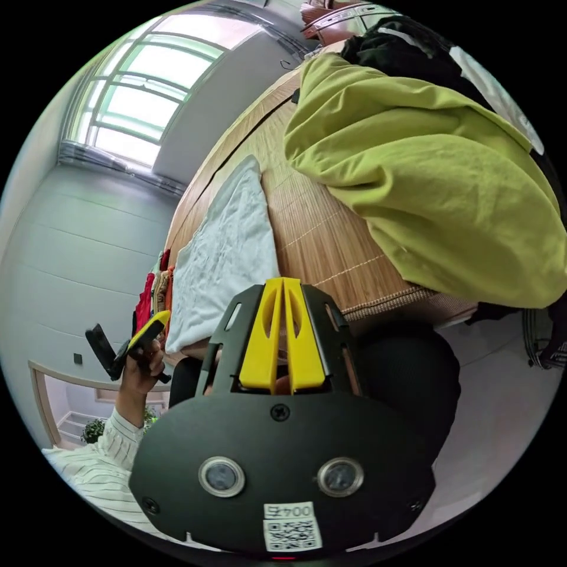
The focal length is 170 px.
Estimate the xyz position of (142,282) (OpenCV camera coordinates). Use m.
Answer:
(-1.631, -0.057, 1.470)

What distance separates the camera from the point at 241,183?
32.7cm

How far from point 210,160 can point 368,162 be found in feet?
4.265

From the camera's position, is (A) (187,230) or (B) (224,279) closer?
(B) (224,279)

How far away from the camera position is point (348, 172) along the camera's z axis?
0.102m

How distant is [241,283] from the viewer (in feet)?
0.824

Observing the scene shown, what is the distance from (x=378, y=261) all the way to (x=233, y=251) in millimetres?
238

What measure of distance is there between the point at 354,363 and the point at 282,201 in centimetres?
25.3

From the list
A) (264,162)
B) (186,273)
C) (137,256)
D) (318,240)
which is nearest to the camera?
(318,240)

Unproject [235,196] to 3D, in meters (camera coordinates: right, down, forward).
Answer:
(-0.109, -0.201, 0.326)

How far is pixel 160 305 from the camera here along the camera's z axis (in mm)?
639

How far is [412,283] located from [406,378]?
76 millimetres

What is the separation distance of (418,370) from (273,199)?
30.4 centimetres

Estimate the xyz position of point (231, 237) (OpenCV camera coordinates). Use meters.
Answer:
(-0.104, -0.098, 0.303)

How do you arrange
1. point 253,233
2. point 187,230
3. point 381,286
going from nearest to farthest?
point 381,286 < point 253,233 < point 187,230

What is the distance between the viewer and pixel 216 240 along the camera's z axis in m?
0.359

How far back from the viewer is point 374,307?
126 mm

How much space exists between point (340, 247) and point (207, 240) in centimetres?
37.7

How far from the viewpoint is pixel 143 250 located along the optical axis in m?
1.561

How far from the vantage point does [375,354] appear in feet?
0.419

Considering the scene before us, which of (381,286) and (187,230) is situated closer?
(381,286)

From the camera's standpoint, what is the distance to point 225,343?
0.237ft

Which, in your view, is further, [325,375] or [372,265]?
[372,265]
